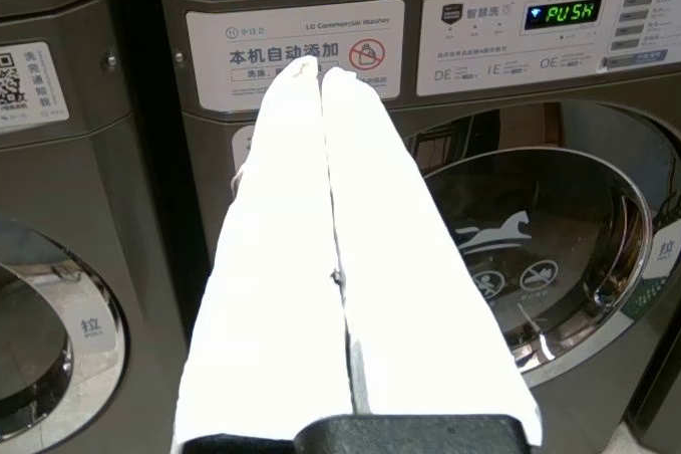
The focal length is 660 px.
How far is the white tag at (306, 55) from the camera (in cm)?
60.3
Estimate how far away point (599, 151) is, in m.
0.722
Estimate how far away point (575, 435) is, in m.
1.107
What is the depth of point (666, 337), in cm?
102.8
